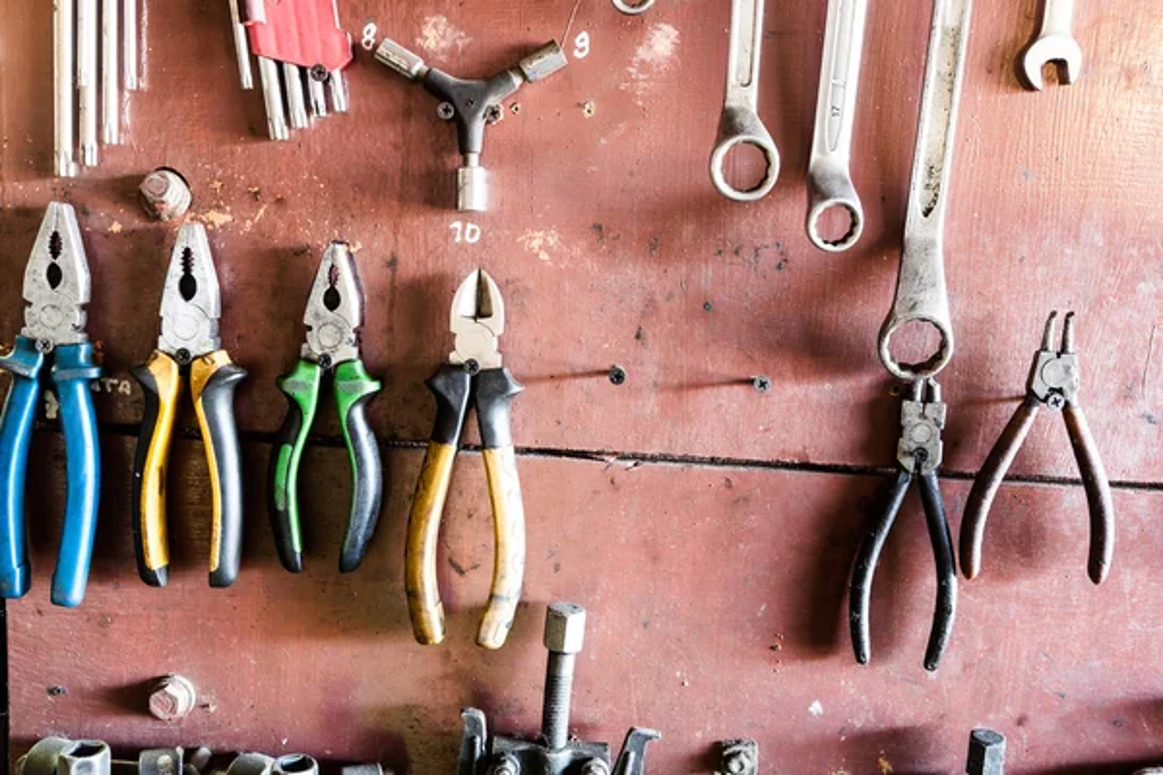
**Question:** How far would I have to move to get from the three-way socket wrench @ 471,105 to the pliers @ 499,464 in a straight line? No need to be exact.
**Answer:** around 18 cm

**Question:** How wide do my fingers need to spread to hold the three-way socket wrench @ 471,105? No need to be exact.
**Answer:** around 9 cm

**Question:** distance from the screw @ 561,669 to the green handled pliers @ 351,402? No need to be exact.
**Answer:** around 17 cm

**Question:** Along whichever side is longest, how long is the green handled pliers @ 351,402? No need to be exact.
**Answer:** around 17 cm

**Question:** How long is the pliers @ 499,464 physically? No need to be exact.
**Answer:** around 19 cm

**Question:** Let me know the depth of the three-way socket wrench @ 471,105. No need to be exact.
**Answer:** around 68 cm

